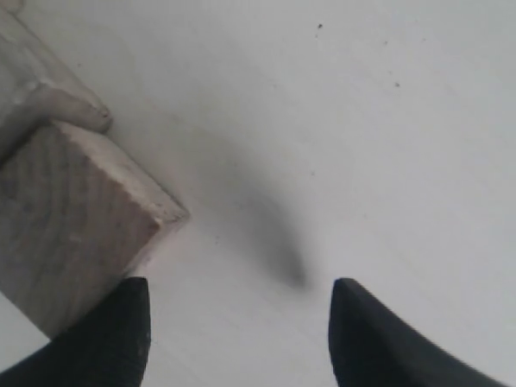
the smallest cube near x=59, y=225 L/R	Left
